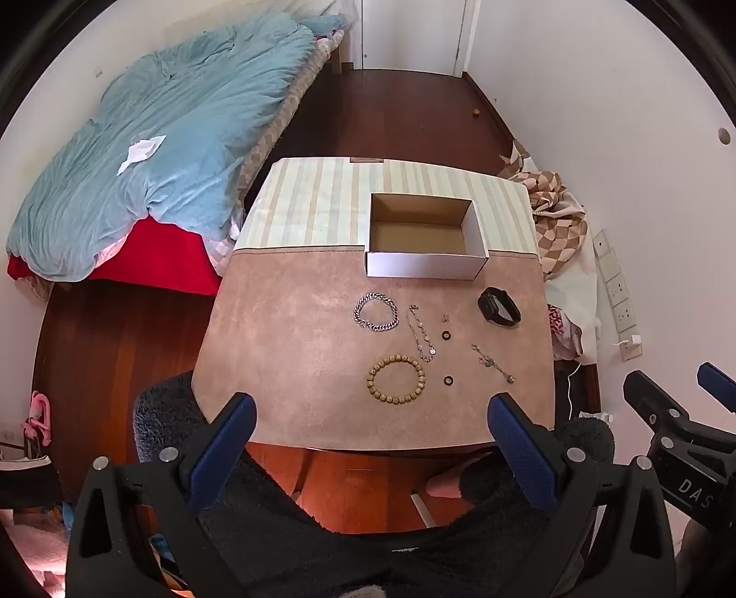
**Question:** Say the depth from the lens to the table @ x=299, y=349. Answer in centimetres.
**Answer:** Its depth is about 40.4 centimetres.

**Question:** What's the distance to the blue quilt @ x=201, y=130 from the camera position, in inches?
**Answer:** The depth is 16.5 inches.

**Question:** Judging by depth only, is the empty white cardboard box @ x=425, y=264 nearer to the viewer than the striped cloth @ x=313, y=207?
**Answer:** Yes.

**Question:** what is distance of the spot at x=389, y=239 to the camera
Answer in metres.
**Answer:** Maybe 0.476 metres.

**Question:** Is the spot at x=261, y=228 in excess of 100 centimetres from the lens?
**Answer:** No.

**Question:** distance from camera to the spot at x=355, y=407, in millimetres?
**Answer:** I'd estimate 373 millimetres.

